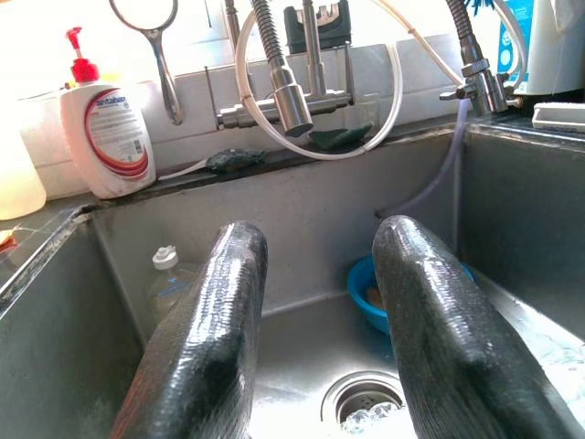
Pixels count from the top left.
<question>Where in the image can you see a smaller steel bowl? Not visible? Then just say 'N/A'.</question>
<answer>N/A</answer>
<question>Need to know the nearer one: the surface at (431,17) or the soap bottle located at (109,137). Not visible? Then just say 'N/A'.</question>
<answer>The soap bottle located at (109,137)</answer>
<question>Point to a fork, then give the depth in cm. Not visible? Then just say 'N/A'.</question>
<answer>N/A</answer>
